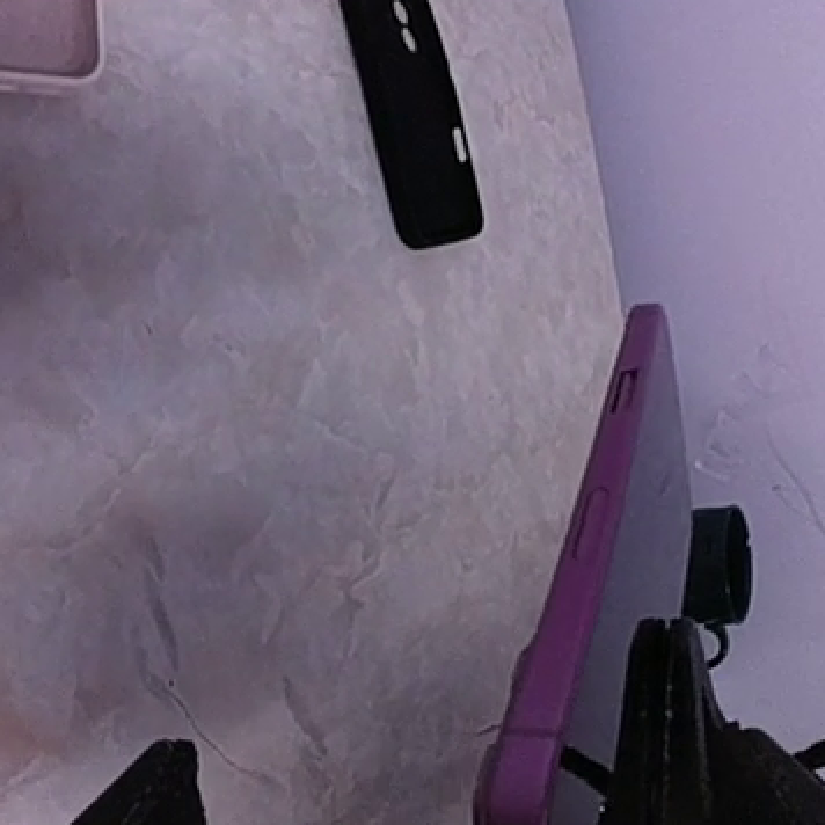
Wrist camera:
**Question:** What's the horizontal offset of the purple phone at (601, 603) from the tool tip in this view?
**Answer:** 0.8 inches to the right

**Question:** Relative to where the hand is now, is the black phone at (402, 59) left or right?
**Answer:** left

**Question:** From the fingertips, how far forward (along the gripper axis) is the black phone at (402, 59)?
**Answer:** 15.4 inches

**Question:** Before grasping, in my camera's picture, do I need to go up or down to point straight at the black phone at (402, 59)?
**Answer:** up

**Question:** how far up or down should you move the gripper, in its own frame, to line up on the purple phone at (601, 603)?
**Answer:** 0.4 inches up

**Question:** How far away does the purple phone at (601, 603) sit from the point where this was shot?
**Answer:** 4.3 inches

